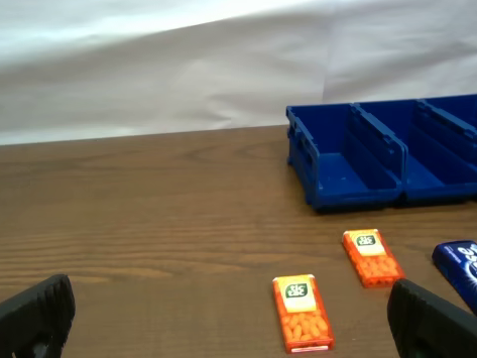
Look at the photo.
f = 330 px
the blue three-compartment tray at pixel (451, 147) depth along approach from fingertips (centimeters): 33.5
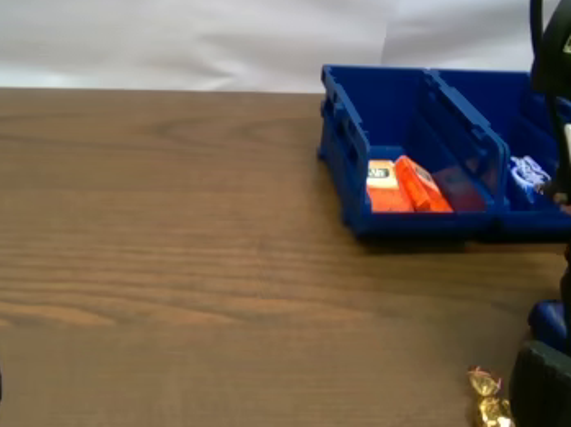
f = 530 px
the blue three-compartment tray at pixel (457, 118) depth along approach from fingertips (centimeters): 33.3
